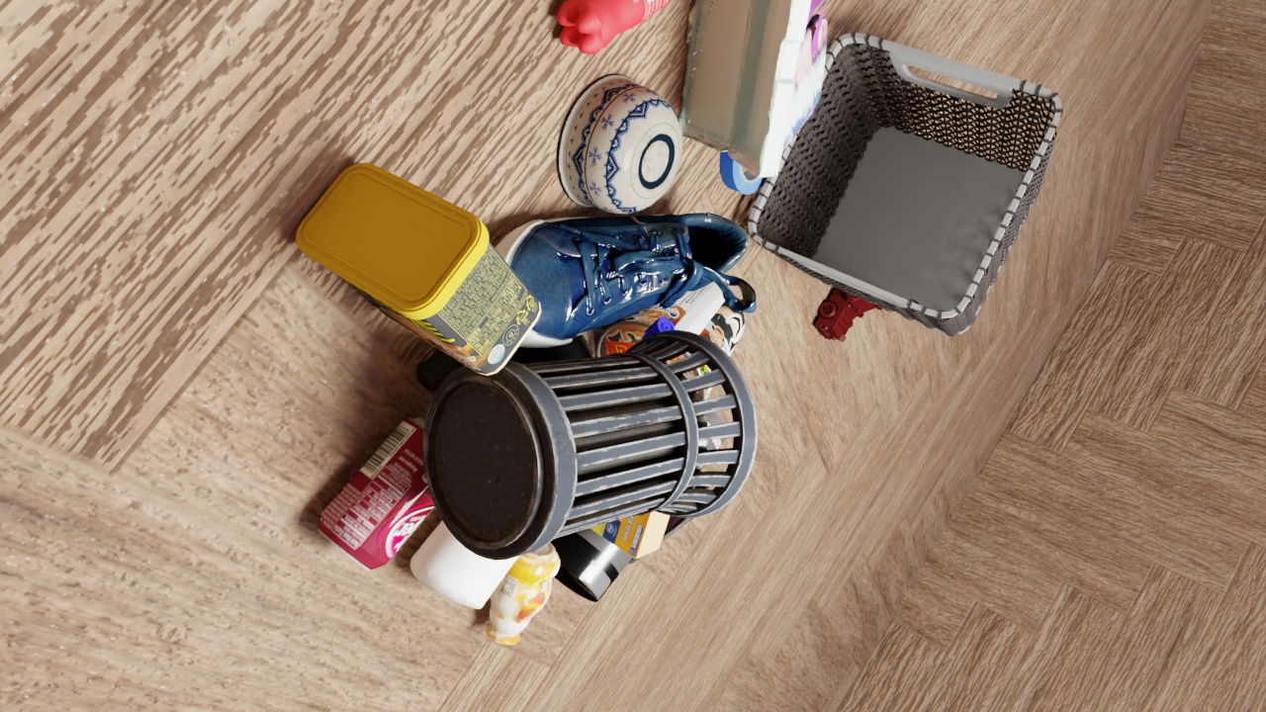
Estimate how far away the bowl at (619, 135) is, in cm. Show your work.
Edges: (619, 74), (619, 214)
Physical size ≈ 11.8 cm
Size in the image = 214 - 74 = 140 px
Focal length ≈ 910 px
Depth = focal length × physical size / size in the image = 910 × 11.8 / 140 = 76.7 cm
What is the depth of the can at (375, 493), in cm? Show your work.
Edges: (423, 422), (324, 535)
Physical size ≈ 11.8 cm
Size in the image = √((423 - 324)² + (535 - 422)²) = 150 px
Depth = focal length × physical size / size in the image = 910 × 11.8 / 150 = 71.6 cm
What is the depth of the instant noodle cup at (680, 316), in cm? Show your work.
Edges: (599, 333), (744, 331)
Physical size ≈ 14.6 cm
Size in the image = √((744 - 599)² + (333 - 331)²) = 145 px
Depth = focal length × physical size / size in the image = 910 × 14.6 / 145 = 91.6 cm
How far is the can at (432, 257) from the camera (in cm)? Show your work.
Edges: (323, 194), (530, 330)
Physical size ≈ 16.4 cm
Size in the image = √((530 - 323)² + (330 - 194)²) = 248 px
Depth = focal length × physical size / size in the image = 910 × 16.4 / 248 = 60.2 cm
